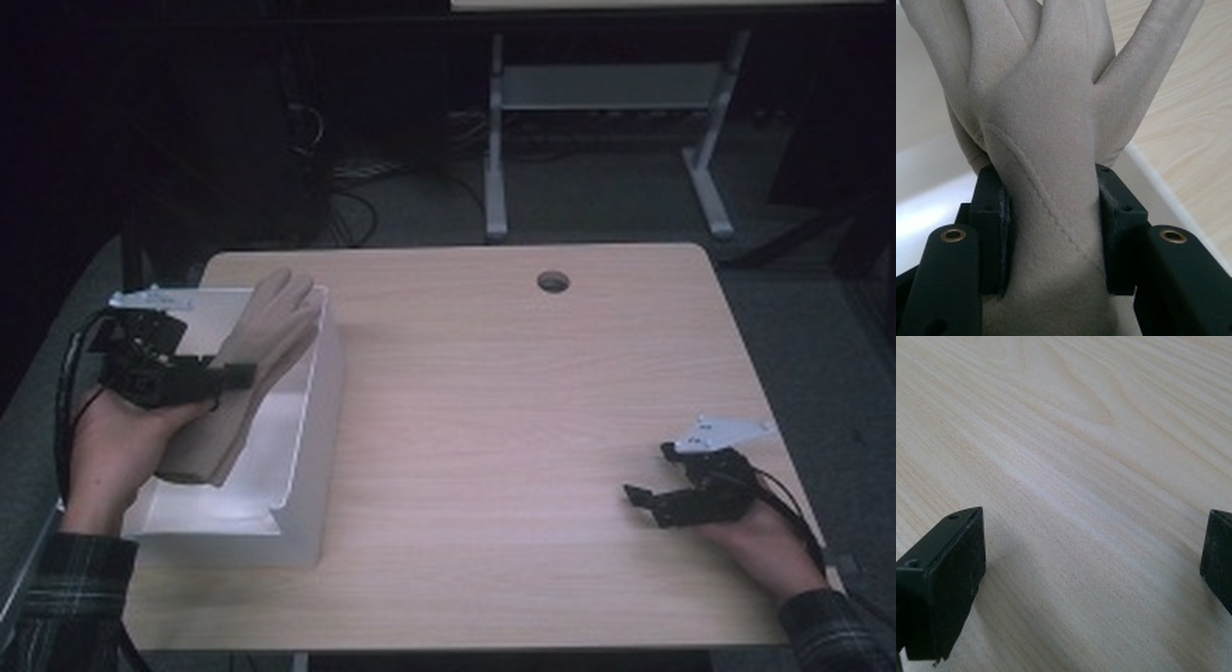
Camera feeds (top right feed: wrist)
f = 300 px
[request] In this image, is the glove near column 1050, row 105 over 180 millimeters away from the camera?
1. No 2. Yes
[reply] 1.
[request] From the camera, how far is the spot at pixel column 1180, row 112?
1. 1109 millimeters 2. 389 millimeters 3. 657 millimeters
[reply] 2.
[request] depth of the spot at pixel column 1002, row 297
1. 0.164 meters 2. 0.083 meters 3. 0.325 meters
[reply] 2.
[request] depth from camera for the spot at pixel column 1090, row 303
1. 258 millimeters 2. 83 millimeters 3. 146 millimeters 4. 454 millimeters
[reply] 2.
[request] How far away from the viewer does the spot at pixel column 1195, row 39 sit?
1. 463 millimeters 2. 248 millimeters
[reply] 1.
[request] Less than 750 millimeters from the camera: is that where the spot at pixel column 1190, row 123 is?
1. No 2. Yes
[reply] 2.
